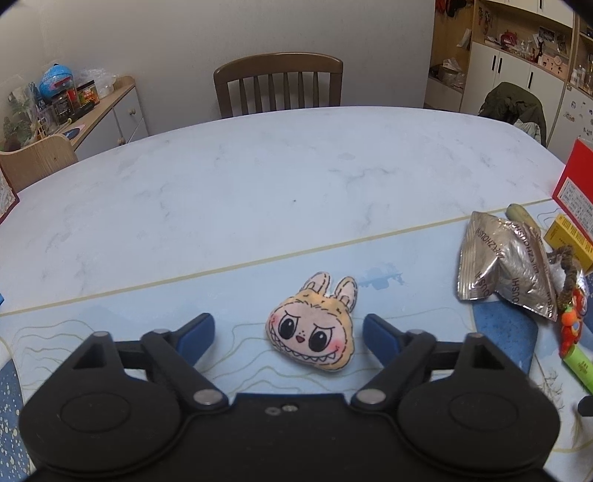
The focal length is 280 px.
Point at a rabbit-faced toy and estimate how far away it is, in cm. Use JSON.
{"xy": [310, 328], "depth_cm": 14.2}
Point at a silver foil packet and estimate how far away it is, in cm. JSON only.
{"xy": [503, 258], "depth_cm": 16.2}
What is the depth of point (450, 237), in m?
0.218
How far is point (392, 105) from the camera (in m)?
1.110
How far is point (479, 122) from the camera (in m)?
0.437
